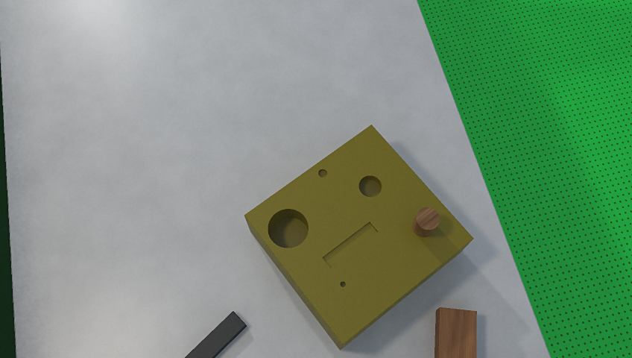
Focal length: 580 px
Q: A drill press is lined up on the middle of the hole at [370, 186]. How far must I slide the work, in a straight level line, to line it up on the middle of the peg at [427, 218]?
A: roughly 7.8cm
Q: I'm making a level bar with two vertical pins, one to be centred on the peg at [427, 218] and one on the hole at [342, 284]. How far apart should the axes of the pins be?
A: roughly 11.6cm
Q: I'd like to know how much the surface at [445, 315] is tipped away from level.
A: roughly 0 degrees
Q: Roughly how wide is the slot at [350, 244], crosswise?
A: roughly 1.6cm
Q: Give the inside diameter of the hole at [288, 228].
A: roughly 4.7cm
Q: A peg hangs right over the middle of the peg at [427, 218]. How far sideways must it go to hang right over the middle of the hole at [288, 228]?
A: roughly 15.7cm
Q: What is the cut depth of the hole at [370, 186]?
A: roughly 1.4cm
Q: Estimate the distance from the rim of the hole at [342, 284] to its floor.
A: roughly 0.6cm
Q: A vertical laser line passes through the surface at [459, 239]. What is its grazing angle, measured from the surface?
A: roughly 90 degrees
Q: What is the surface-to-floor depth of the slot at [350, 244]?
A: roughly 0.4cm
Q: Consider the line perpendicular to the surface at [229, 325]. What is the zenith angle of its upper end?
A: roughly 0 degrees
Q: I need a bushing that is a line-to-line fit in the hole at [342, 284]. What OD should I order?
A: roughly 0.6cm
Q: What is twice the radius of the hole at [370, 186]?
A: roughly 2.8cm
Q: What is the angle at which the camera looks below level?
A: roughly 69 degrees
